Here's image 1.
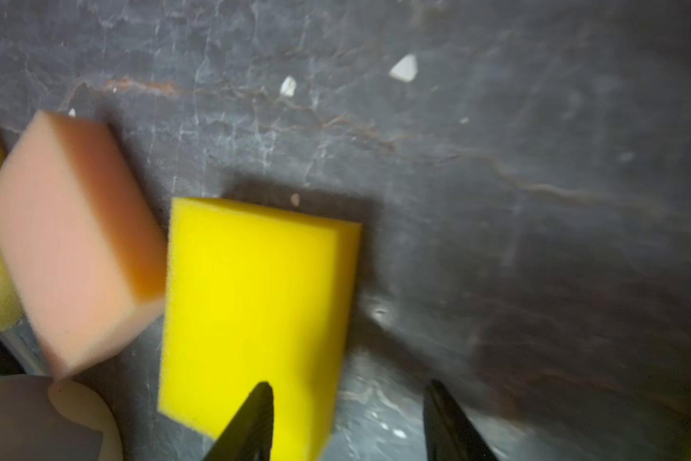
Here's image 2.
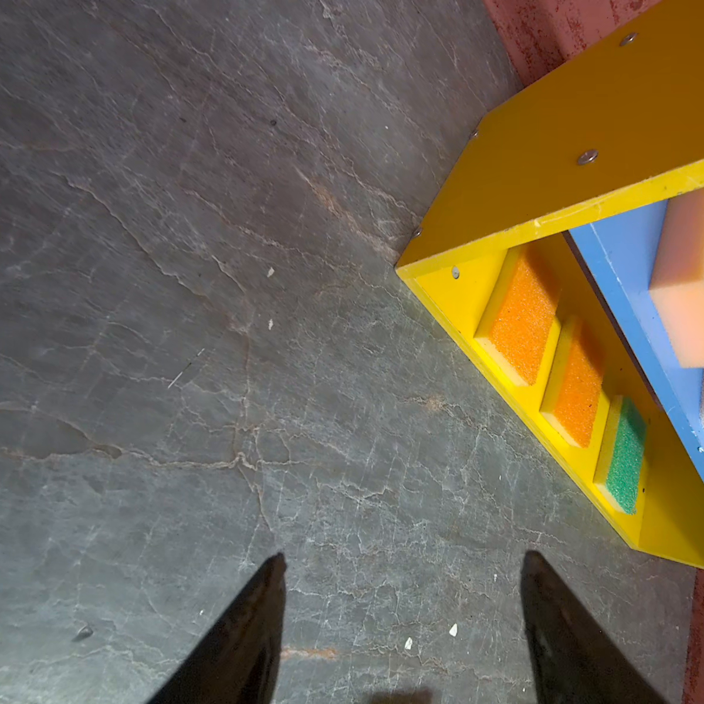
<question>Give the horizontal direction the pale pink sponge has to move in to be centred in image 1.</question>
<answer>right</answer>
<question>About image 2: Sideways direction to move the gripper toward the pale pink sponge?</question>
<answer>right</answer>
